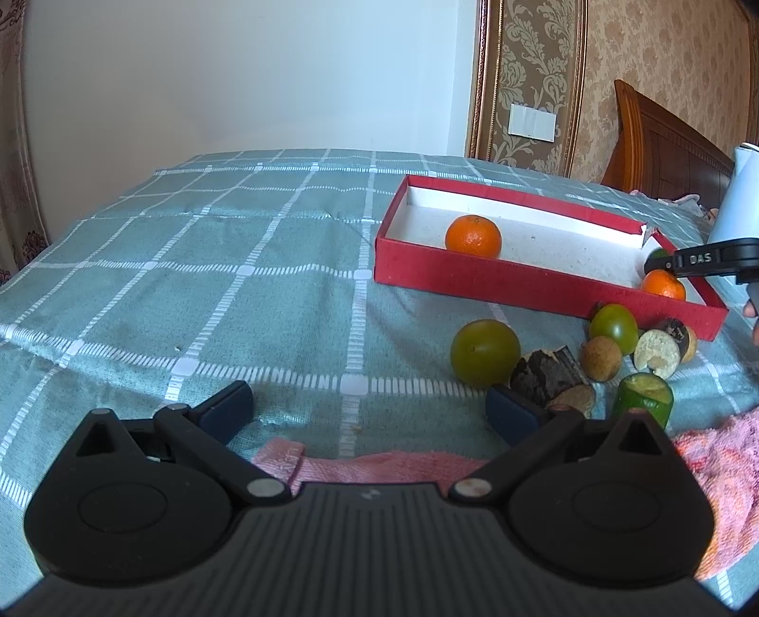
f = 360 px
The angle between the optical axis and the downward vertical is 54°.
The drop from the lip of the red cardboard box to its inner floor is 3.1 cm.
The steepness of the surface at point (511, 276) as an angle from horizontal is 86°.
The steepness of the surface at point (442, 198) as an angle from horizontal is 72°.
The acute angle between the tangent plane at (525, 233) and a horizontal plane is 1°.
